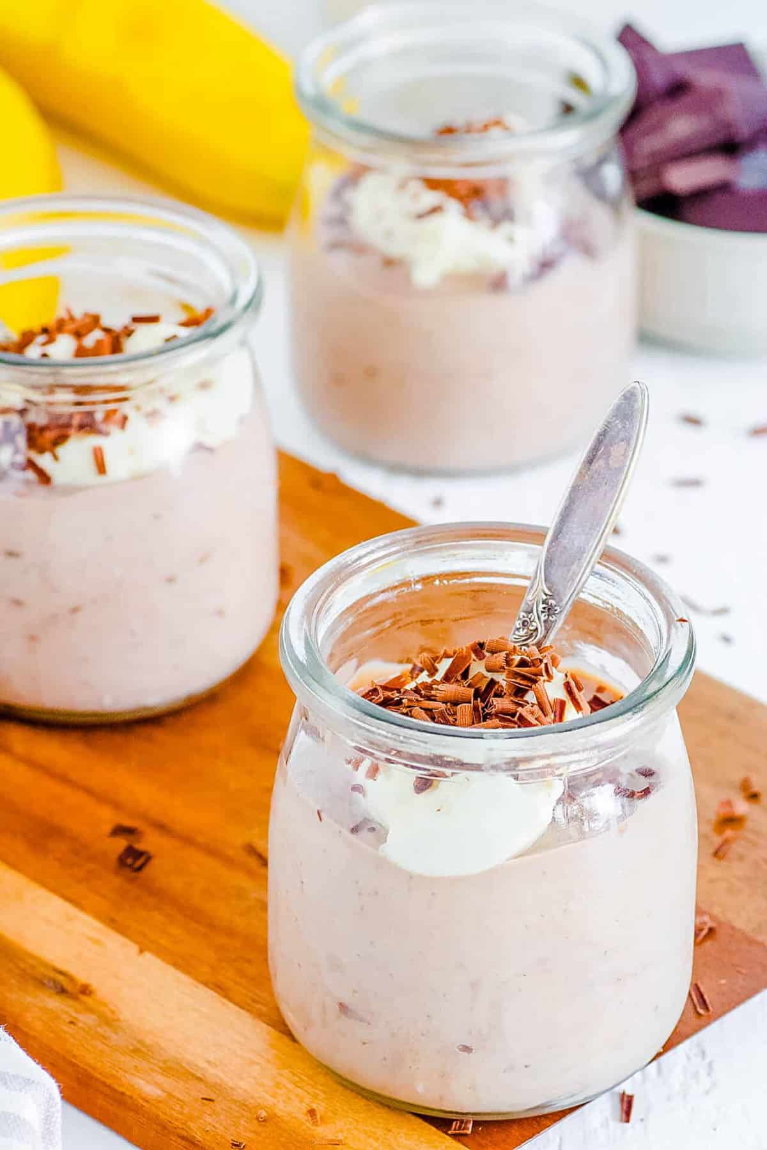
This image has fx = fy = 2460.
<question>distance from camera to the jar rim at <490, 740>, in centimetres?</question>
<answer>38.6 centimetres or so.</answer>
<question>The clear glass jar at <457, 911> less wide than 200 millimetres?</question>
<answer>yes</answer>
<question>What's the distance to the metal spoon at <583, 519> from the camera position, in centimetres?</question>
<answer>I'd say 43.0 centimetres.</answer>
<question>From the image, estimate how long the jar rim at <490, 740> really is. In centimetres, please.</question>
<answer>Approximately 6.9 centimetres.</answer>
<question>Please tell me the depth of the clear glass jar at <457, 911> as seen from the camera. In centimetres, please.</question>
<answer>That's 39.6 centimetres.</answer>
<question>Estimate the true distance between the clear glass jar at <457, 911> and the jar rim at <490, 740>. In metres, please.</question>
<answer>Best guess: 0.031 metres.</answer>
